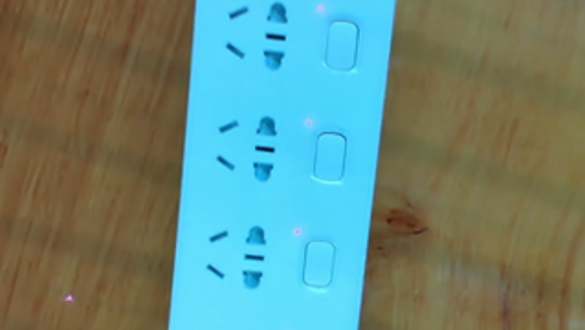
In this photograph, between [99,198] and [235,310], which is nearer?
[235,310]

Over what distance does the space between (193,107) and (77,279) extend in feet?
0.31

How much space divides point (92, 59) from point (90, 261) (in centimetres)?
8.3

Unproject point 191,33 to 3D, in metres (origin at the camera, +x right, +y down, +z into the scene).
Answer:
(-0.041, -0.053, 0.346)

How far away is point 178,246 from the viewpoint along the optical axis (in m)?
0.32

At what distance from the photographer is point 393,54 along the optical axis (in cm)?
34.6

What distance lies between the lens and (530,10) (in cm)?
34.4

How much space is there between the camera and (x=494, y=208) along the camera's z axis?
0.35 m

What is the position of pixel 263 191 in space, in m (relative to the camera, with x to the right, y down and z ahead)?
(-0.011, 0.010, 0.321)

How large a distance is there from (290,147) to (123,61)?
8.1cm

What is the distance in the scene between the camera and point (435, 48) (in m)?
0.34

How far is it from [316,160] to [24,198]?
4.89 inches

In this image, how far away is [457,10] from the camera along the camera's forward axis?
0.34m

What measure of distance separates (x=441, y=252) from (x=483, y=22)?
3.86 inches

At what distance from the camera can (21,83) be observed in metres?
0.35

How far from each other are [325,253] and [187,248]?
0.175 feet

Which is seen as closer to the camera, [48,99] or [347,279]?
[347,279]

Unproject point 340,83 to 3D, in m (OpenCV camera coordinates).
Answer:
(0.018, -0.031, 0.318)

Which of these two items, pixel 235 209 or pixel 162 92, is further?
pixel 162 92

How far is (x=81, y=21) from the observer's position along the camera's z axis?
0.35 meters

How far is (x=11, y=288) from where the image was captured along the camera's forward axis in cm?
35.5
